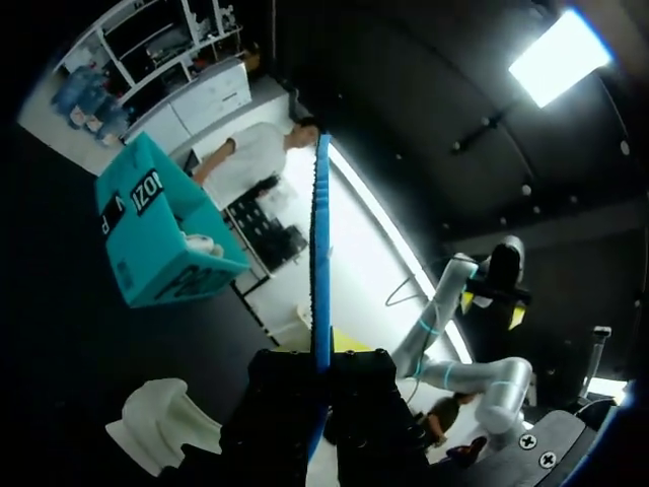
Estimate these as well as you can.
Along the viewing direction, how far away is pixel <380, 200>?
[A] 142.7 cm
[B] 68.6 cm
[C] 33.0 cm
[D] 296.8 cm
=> [D] 296.8 cm
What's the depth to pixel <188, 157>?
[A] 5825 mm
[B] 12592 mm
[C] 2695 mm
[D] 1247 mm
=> [C] 2695 mm
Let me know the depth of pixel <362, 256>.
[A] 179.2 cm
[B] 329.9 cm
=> [B] 329.9 cm
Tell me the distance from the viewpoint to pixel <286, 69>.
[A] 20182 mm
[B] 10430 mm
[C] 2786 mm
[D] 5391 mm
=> [C] 2786 mm
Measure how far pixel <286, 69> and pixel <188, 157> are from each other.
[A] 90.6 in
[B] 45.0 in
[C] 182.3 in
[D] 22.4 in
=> [A] 90.6 in
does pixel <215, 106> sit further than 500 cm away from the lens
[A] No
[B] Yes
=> [A] No
